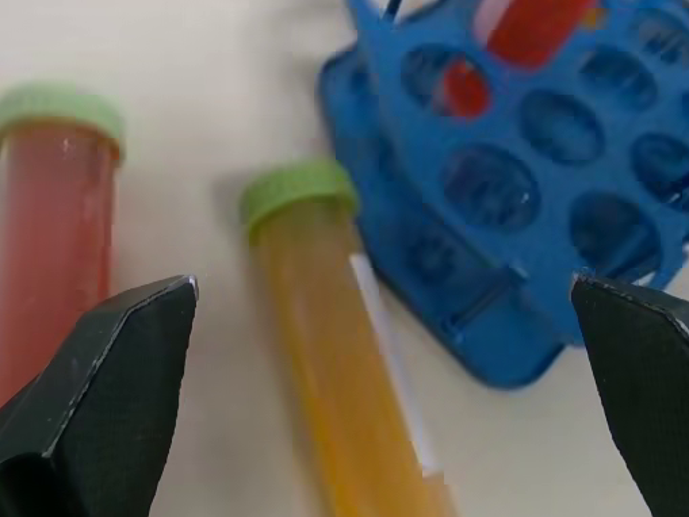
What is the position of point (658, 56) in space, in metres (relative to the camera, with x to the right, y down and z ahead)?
(0.113, -0.073, 0.191)

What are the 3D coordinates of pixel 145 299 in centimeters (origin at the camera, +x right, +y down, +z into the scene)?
(-3.0, 0.6, 8.0)

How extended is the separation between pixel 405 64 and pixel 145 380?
0.417 feet

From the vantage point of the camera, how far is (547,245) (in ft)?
0.47

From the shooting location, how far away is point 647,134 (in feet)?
0.56

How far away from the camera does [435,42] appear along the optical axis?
6.62 inches

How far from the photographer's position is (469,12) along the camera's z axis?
0.17 m

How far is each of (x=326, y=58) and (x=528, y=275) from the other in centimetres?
12.0

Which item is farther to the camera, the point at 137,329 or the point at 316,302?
the point at 316,302

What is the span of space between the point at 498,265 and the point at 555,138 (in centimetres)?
6.0

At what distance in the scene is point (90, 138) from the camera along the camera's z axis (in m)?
0.14

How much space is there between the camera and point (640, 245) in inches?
6.32

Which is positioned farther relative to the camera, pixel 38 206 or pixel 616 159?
pixel 616 159

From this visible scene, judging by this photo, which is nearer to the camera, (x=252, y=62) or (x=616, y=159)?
(x=616, y=159)

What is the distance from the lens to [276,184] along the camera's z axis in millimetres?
155

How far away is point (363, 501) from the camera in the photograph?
12.9 centimetres

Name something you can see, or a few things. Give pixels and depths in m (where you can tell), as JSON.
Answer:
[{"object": "yellow tube", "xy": [343, 389]}, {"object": "red tube", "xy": [45, 261], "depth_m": 0.126}]

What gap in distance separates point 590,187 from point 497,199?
0.03m
